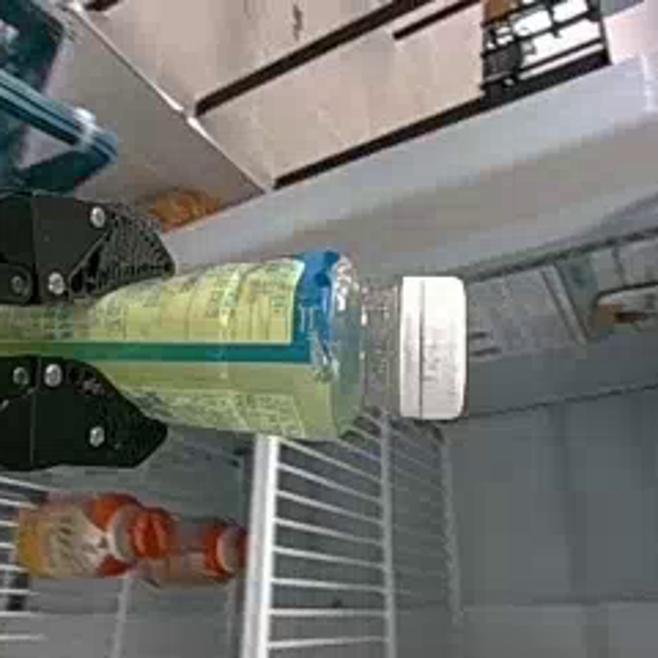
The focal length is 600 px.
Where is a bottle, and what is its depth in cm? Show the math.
Location: (89, 535)
Endpoints: (17, 535), (165, 535)
Span in pixels = 165 - 17 = 148 px
Physical span ≈ 11.8 cm
Distance from the camera = focal length × physical span / span in pixels = 600 × 11.8 / 148 = 47.8 cm
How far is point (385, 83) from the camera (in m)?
2.571
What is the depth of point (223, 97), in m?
1.271
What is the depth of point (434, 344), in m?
0.141
